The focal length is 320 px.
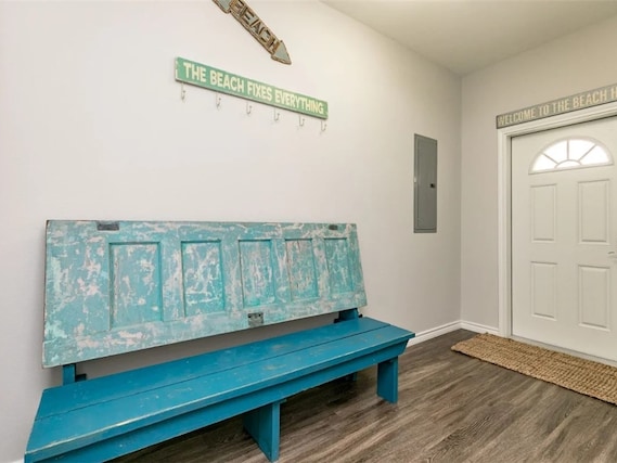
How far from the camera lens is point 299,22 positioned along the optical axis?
7.58 feet

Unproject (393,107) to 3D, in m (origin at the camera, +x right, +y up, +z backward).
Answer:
(0.77, 1.12, -2.93)

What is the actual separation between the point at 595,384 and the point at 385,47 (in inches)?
122

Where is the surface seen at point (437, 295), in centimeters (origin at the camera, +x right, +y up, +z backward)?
(132, -66, -332)

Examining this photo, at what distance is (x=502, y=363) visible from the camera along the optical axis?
264 cm

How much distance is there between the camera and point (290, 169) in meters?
2.30

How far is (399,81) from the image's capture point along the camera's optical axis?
299 centimetres

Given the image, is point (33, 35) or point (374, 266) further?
point (374, 266)

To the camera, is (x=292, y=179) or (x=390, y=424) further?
(x=292, y=179)

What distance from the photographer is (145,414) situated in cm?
119

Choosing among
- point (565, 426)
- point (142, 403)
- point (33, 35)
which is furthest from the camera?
point (565, 426)

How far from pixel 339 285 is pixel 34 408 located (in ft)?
5.74

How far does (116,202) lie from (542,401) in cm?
284

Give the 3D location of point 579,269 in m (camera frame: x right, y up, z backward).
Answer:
(2.36, -0.33, -2.81)

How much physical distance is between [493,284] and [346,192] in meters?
1.94

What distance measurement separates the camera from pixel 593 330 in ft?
8.97

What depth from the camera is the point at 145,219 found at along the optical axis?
69.0 inches

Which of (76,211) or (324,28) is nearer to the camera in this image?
(76,211)

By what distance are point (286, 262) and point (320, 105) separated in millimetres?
1212

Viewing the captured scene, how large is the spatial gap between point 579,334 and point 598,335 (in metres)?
0.13

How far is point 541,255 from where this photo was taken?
120 inches

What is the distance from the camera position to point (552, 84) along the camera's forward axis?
291cm

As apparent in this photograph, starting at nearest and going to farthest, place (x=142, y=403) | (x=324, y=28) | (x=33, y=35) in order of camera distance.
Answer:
(x=142, y=403) → (x=33, y=35) → (x=324, y=28)
